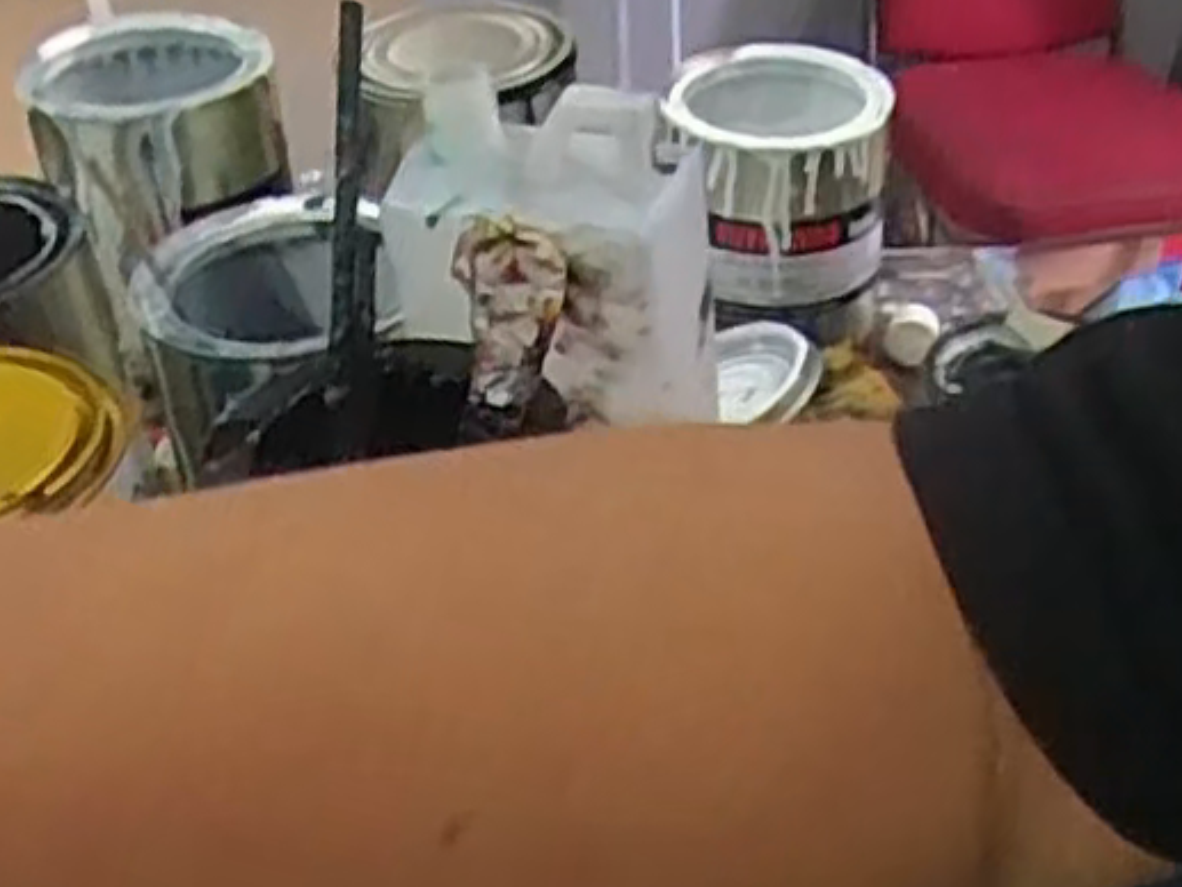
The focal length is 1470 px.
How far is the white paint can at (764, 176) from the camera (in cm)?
71.7
